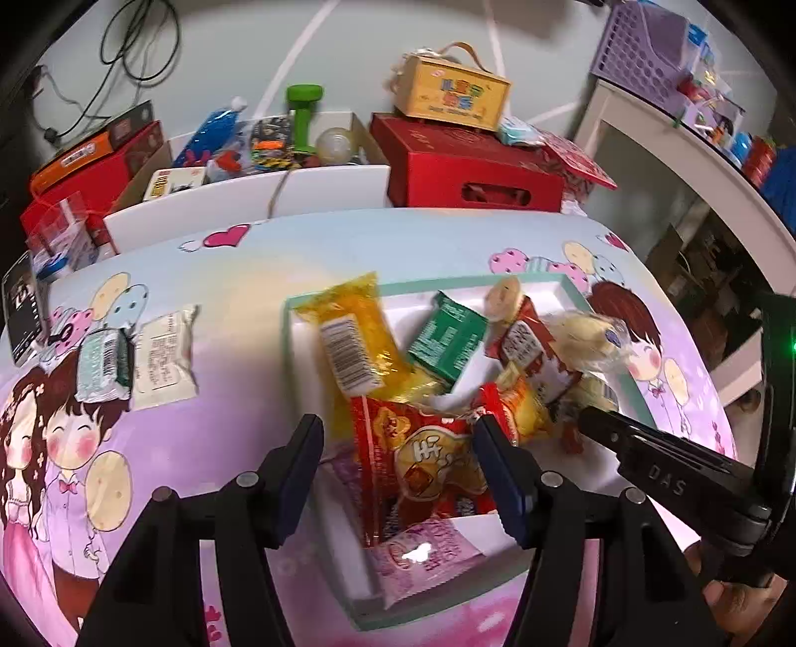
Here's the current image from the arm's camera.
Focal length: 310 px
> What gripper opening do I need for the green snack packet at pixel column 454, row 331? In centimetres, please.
approximately 4.1 centimetres
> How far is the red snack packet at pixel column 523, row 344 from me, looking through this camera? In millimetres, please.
approximately 227 millimetres
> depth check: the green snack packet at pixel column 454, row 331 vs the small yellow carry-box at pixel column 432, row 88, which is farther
the small yellow carry-box
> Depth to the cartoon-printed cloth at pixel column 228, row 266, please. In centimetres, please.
approximately 27.0 centimetres
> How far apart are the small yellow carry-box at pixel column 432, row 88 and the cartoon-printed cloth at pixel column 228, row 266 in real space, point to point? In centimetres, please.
approximately 48.8 centimetres
